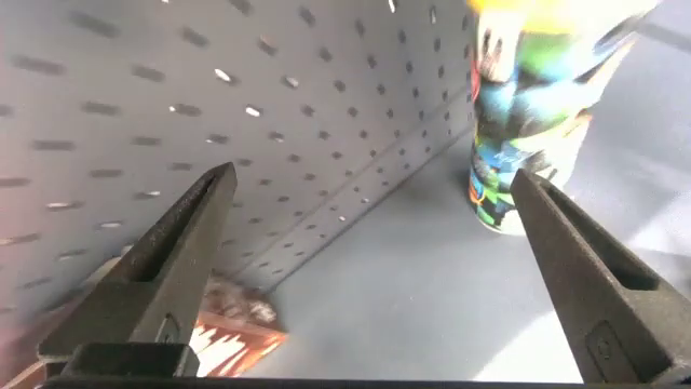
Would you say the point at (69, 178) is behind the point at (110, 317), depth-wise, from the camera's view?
yes
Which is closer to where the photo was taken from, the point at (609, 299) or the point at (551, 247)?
the point at (609, 299)
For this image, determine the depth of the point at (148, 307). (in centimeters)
7.2 cm
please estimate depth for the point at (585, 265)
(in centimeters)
8.5 cm
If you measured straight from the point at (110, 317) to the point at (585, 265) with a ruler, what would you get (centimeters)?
10.7 cm
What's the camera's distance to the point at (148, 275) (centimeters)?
8.4 cm
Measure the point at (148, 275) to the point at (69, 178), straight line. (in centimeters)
13.9 cm
